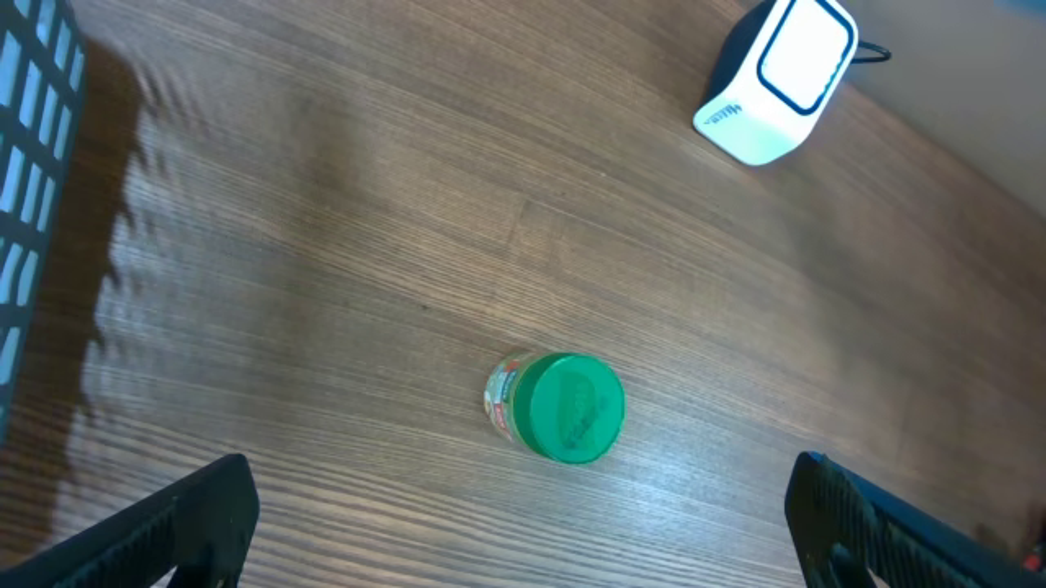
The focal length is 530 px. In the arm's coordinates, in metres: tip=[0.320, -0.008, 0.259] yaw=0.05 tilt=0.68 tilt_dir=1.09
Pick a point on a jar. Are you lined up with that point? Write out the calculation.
Jar: at (553, 397)
Going straight down, the gripper lands at: (362, 391)
Error right in the picture ≈ 0.098 m
Error up in the picture ≈ 0.000 m
Picture right, in the arm's axes = (cos(yaw), sin(yaw)) = (cos(0.05), sin(0.05)) = (0.999, 0.050)
Picture up, in the arm's axes = (-sin(yaw), cos(yaw)) = (-0.050, 0.999)
Move = error right × picture right + error up × picture up = 0.098 × (0.999, 0.050) + 0.000 × (-0.050, 0.999) = (0.098, 0.005) m
New position = tip + move = (0.320, -0.008) + (0.098, 0.005) = (0.418, -0.003) m
Length of the move = √(0.098² + 0.005²) = 0.098 m
Lined up (within 0.02 m)? 0.098 ≥ 0.02, so no
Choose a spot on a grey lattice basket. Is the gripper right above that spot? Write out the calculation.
Grey lattice basket: at (41, 40)
Going straight down, the gripper lands at: (362, 391)
Error right in the picture ≈ -0.148 m
Error up in the picture ≈ 0.153 m
Picture right, in the arm's axes = (cos(yaw), sin(yaw)) = (cos(0.05), sin(0.05)) = (0.999, 0.050)
Picture up, in the arm's axes = (-sin(yaw), cos(yaw)) = (-0.050, 0.999)
Move = error right × picture right + error up × picture up = -0.148 × (0.999, 0.050) + 0.153 × (-0.050, 0.999) = (-0.156, 0.145) m
New position = tip + move = (0.320, -0.008) + (-0.156, 0.145) = (0.164, 0.137) m
Length of the move = √((-0.156)² + 0.145²) = 0.213 m
Lined up (within 0.02 m)? 0.213 ≥ 0.02, so no
